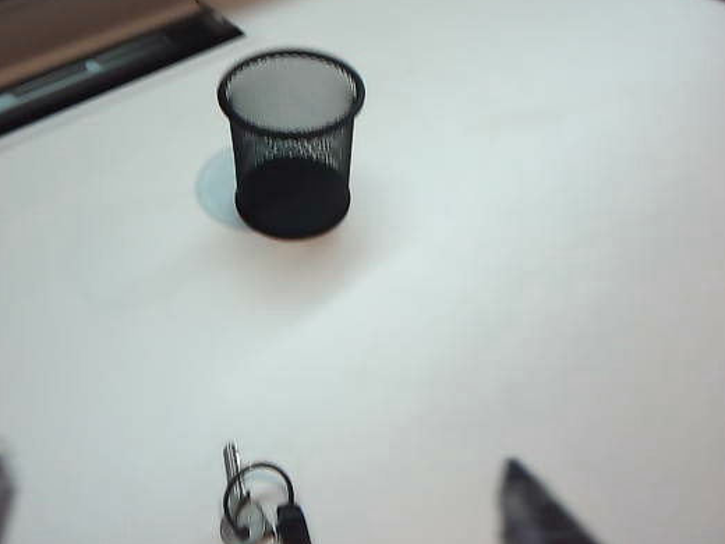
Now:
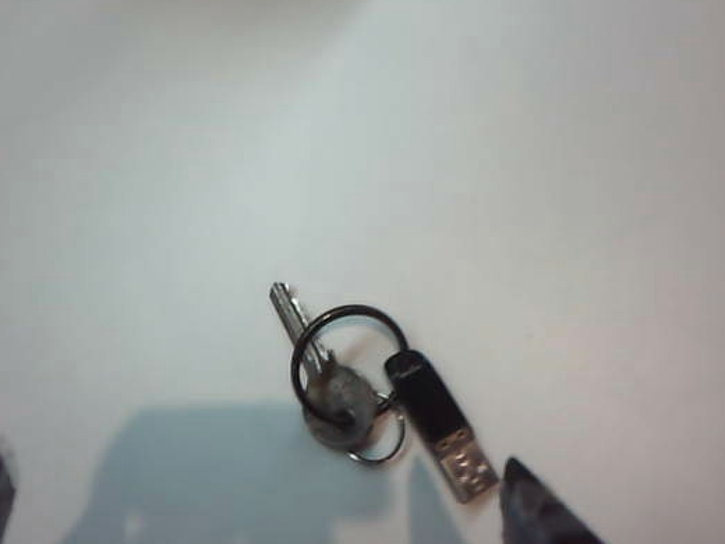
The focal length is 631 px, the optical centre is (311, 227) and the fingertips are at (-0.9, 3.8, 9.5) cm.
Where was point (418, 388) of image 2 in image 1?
[292, 527]
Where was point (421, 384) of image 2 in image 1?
[294, 526]
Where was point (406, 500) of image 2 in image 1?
out of view
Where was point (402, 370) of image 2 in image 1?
[285, 515]
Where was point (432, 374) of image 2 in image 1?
[303, 522]
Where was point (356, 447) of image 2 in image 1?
out of view
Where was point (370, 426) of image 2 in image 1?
[257, 541]
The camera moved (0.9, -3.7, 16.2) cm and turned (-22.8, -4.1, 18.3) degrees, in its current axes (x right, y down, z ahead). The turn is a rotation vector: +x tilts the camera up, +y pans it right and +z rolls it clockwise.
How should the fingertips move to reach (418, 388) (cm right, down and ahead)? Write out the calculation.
In image 1: (292, 527)
Lens distortion: small
Corrected for the turn = (292, 527) rotated by (22.8, 4.1, -18.3) degrees = (385, 245)
Shift in y = 245 - 388 = -143 px
Pixels from centre = 245 - 227 = 18 px
Depth = (focal length * move down - pixels from centre * move ahead) / shift = (631 * (-3.7) - 18 * 16.2) / (-143) = (-2334.7 - 291.6) / (-143) = -2626.3 / (-143) = 18.4 cm
Right of the camera = (x - centre x) * depth / focal length = (418 - 311) * 18.4 / 631 = 3.1 cm
Down from the camera = (y - centre y) * depth / focal length = (388 - 227) * 18.4 / 631 = 4.7 cm
From the fingertips = (right, down, depth) - fingertips = (3.1, 4.7, 18.4) - (-0.9, 3.8, 9.5) = (4.0, 0.9, 8.9) cm
Between the fingers? no
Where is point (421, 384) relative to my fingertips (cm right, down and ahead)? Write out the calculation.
In image 1: (294, 526)
Lens distortion: small
Corrected for the turn = (294, 526) rotated by (22.8, 4.1, -18.3) degrees = (387, 244)
Shift in y = 244 - 384 = -140 px
Pixels from centre = 244 - 227 = 17 px
Depth = (focal length * move down - pixels from centre * move ahead) / shift = (631 * (-3.7) - 17 * 16.2) / (-140) = (-2334.7 - 275.4) / (-140) = -2610.1 / (-140) = 18.6 cm
Right of the camera = (x - centre x) * depth / focal length = (421 - 311) * 18.6 / 631 = 3.2 cm
Down from the camera = (y - centre y) * depth / focal length = (384 - 227) * 18.6 / 631 = 4.6 cm
From the fingertips = (right, down, depth) - fingertips = (3.2, 4.6, 18.6) - (-0.9, 3.8, 9.5) = (4.1, 0.8, 9.1) cm
Between the fingers? no
